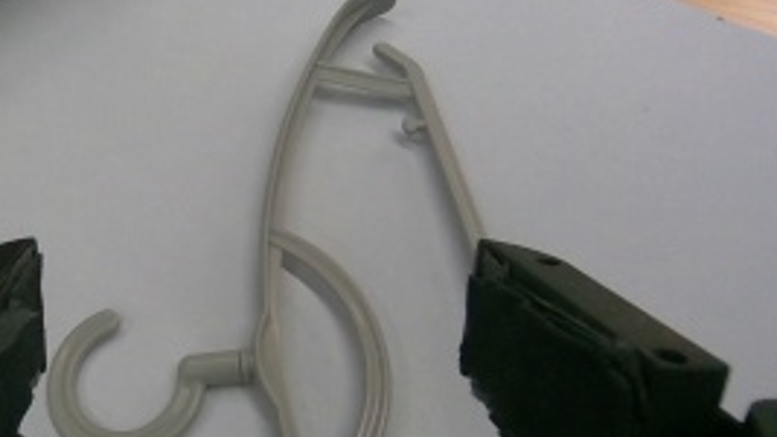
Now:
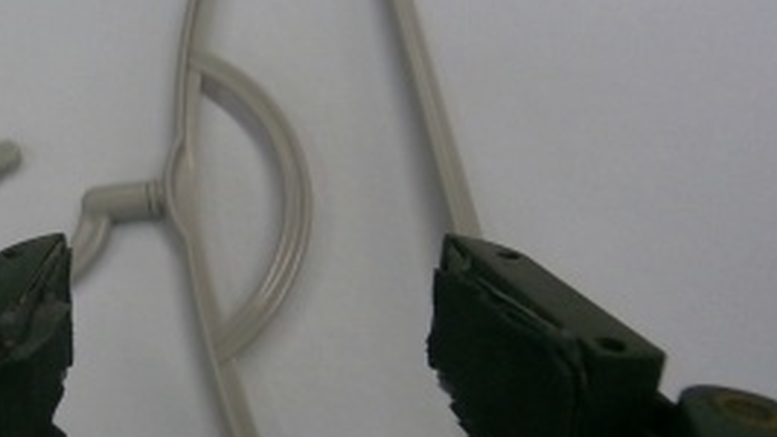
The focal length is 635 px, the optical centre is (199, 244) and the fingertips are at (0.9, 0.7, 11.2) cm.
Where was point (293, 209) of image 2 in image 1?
[372, 374]
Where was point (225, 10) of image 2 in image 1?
[297, 191]
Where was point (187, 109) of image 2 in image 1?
[271, 281]
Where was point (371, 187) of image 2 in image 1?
[443, 356]
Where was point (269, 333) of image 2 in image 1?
out of view
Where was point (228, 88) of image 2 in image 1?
[305, 263]
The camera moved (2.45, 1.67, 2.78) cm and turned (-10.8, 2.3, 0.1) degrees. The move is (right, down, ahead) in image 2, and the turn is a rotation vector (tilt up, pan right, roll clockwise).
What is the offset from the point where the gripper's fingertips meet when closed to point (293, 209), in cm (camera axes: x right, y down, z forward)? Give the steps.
In image 1: (372, 374)
Lens distortion: small
Corrected for the turn = (372, 374) rotated by (10.8, -2.3, -0.1) degrees = (342, 252)
Parallax in x = 342 - 293 = 49 px
Pixels from centre = 342 - 199 = 143 px
Depth = (focal length * move right - pixels from centre * move ahead) / parallax = (635 * 2.45 - 143 * 2.78) / 49 = (1555.75 - 397.54) / 49 = 1158.21 / 49 = 23.6 cm
Right of the camera = (x - centre x) * depth / focal length = (293 - 199) * 23.6 / 635 = 3.5 cm
Down from the camera = (y - centre y) * depth / focal length = (209 - 244) * 23.6 / 635 = -1.3 cm
Offset = (right, down, depth) - fingertips = (3.5, -1.3, 23.6) - (0.9, 0.7, 11.2) = (2.6, -2.0, 12.4) cm
Would closing now pinch that exact spot? no
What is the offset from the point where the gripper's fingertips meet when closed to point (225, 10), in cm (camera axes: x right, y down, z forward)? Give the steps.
In image 1: (297, 191)
Lens distortion: small
Corrected for the turn = (297, 191) rotated by (10.8, -2.3, -0.1) degrees = (274, 68)
Parallax in y = 68 - 10 = 58 px
Pixels from centre = 68 - 244 = -176 px
Depth = (focal length * move down - pixels from centre * move ahead) / parallax = (635 * 1.67 - (-176) * 2.78) / 58 = (1060.45 - (-489.28)) / 58 = 1549.73 / 58 = 26.7 cm
Right of the camera = (x - centre x) * depth / focal length = (225 - 199) * 26.7 / 635 = 1.1 cm
Down from the camera = (y - centre y) * depth / focal length = (10 - 244) * 26.7 / 635 = -9.8 cm
Offset = (right, down, depth) - fingertips = (1.1, -9.8, 26.7) - (0.9, 0.7, 11.2) = (0.2, -10.5, 15.5) cm
Would closing now pinch that exact spot? no
